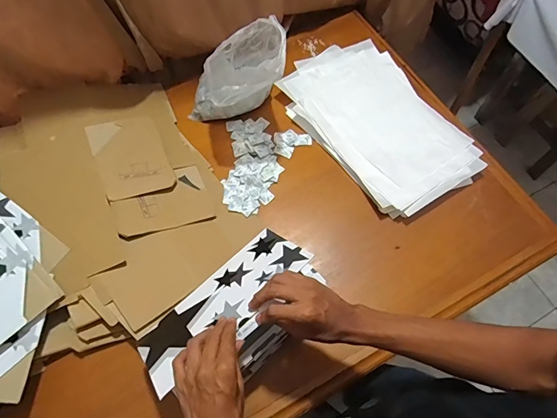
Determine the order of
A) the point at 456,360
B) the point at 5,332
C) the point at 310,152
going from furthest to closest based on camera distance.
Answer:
1. the point at 310,152
2. the point at 5,332
3. the point at 456,360

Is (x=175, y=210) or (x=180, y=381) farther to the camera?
(x=175, y=210)

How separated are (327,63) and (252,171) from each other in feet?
1.14

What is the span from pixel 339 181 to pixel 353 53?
1.166 feet

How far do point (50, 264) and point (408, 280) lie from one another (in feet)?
2.17

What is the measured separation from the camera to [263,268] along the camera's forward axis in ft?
1.99

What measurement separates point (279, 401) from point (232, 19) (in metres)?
0.77

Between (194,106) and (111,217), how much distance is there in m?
0.33

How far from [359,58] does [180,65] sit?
1.496 ft

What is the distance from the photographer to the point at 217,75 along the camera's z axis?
32.26 inches

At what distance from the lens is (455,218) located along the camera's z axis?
796 millimetres

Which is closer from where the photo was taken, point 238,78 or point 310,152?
point 238,78

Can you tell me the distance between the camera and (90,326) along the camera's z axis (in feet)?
2.24

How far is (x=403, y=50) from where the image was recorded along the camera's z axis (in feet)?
3.69

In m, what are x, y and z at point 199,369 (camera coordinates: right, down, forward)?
(-0.093, 0.189, 0.455)

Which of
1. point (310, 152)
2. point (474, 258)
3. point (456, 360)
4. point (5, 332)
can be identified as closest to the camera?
point (456, 360)

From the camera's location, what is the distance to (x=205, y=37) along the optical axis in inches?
34.37

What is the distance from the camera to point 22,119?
81.9 cm

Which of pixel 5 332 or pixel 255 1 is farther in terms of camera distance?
pixel 255 1

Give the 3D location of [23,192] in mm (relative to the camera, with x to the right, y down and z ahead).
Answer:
(-477, -30, 722)

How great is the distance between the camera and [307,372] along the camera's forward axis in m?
0.68

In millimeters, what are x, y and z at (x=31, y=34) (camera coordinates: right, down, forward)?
(-447, -316, 699)

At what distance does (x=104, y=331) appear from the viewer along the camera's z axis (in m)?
0.69
